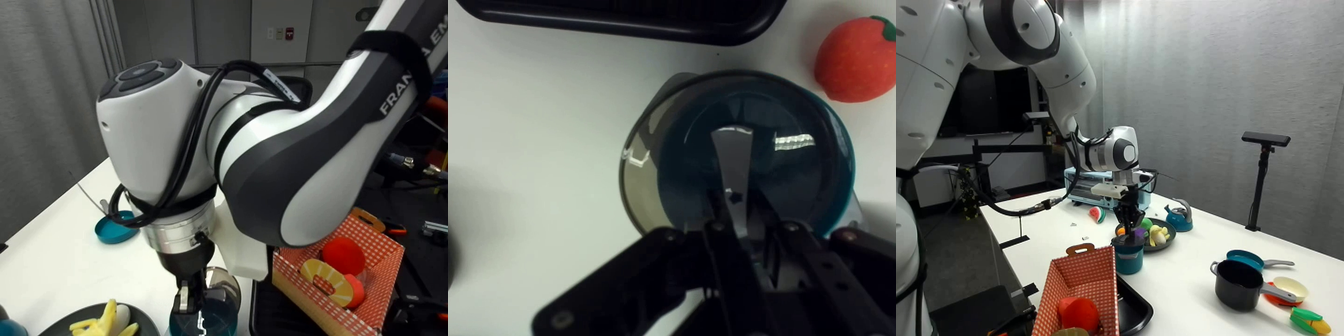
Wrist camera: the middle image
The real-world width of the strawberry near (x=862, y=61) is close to 5.2 cm.
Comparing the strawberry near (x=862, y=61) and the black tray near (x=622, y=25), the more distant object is the black tray.
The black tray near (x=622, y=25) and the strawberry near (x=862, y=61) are 16.1 cm apart.
